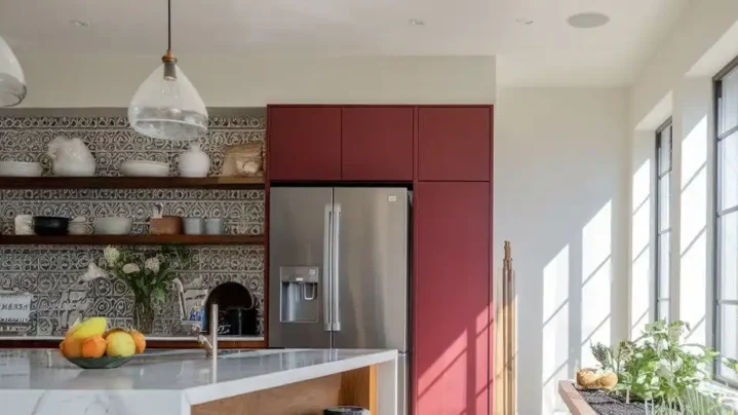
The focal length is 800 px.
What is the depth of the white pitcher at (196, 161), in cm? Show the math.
Edge pixels: (194, 141), (194, 177)
Real size ≈ 26.2 cm
Size in pixels = 177 − 141 = 36 px
Distance = focal length × real size ÷ size in pixels = 800 × 26.2 ÷ 36 = 582.2 cm
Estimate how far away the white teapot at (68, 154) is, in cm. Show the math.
Edge pixels: (48, 155), (93, 155)
Real size ≈ 32.4 cm
Size in pixels = 93 − 48 = 45 px
Distance = focal length × real size ÷ size in pixels = 800 × 32.4 ÷ 45 = 576.0 cm
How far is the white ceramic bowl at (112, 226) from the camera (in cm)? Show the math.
Edge pixels: (93, 225), (132, 225)
Real size ≈ 28.2 cm
Size in pixels = 132 − 93 = 39 px
Distance = focal length × real size ÷ size in pixels = 800 × 28.2 ÷ 39 = 578.5 cm
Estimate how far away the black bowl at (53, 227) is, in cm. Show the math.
Edge pixels: (33, 225), (68, 225)
Real size ≈ 25.4 cm
Size in pixels = 68 − 33 = 35 px
Distance = focal length × real size ÷ size in pixels = 800 × 25.4 ÷ 35 = 580.6 cm
